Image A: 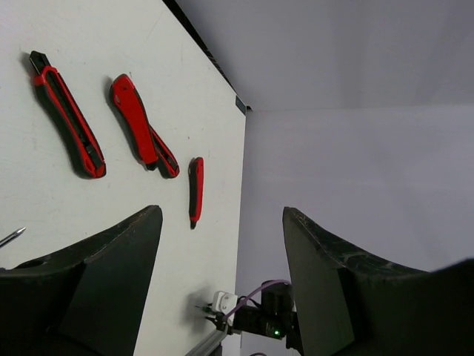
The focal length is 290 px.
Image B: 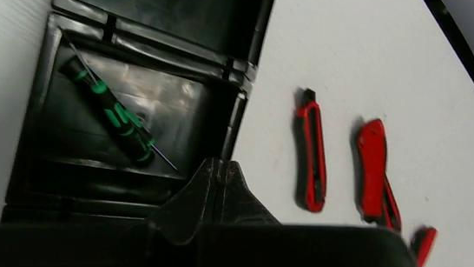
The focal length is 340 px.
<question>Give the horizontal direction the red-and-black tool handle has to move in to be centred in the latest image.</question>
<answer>Left.</answer>
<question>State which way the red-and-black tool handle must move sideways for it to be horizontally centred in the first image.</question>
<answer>Right.</answer>
